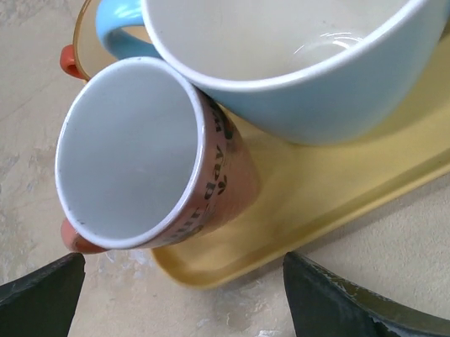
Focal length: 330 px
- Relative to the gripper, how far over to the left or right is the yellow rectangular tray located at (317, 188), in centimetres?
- 6.8 cm right, more or less.
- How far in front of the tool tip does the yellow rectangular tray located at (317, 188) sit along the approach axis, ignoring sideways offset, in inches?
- 1.4 in in the pointing direction.
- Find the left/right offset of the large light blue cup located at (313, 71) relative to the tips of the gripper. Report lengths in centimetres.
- Something like 3.3 cm right.
